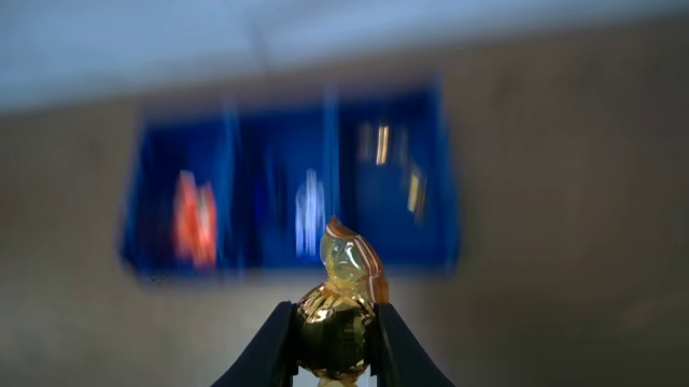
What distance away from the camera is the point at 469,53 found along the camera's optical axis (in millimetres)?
428

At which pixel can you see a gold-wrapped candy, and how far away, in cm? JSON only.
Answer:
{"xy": [342, 296], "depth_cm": 8.6}

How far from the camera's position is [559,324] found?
1.018ft

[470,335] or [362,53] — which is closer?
[470,335]

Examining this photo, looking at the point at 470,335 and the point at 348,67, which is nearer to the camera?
the point at 470,335

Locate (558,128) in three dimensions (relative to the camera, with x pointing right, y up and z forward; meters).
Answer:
(0.232, 0.074, 0.376)

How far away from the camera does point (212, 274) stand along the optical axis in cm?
35.7

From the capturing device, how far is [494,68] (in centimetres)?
41.5

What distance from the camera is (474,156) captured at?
38.0 cm

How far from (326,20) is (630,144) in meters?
0.346

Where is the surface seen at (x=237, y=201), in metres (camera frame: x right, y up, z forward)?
(-0.098, -0.004, 0.329)

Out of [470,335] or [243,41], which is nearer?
[470,335]

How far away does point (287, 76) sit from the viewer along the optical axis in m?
0.461

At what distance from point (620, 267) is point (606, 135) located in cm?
13.7

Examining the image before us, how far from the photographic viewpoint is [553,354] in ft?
0.993

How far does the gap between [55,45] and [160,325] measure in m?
0.364

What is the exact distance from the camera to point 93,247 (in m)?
0.418

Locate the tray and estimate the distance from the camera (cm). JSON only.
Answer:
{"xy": [242, 255], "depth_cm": 32.9}

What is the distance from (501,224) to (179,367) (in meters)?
0.352
